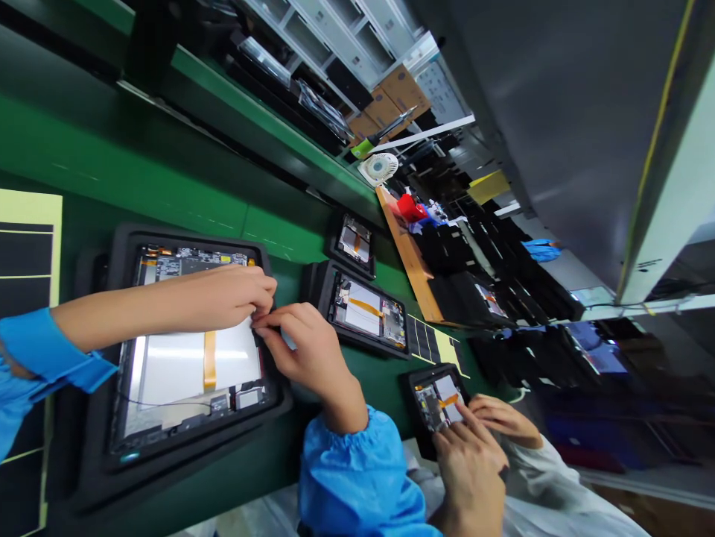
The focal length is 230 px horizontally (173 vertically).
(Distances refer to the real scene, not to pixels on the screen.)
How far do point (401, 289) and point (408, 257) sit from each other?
0.489ft

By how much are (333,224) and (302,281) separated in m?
0.256

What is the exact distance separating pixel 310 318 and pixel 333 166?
824mm

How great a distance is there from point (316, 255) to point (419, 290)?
39.7 centimetres

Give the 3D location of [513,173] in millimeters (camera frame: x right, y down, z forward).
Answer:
(596, -492, 1022)

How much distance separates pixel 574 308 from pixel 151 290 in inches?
39.28

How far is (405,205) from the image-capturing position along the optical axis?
1047mm

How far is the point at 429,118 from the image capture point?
3.721 m

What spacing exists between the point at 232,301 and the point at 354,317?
241mm

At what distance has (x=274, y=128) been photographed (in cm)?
62.8

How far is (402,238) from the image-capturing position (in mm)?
844

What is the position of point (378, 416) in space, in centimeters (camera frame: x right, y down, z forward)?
(2.0, 21.5, 27.0)

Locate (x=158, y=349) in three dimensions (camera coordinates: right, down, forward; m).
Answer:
(-0.161, 0.087, 0.163)

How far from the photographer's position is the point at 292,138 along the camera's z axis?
0.672 metres

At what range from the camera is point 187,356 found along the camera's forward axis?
17.7 centimetres

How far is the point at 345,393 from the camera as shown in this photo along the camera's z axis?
9.46 inches

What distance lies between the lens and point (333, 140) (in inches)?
33.16

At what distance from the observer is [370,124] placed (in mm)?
2617
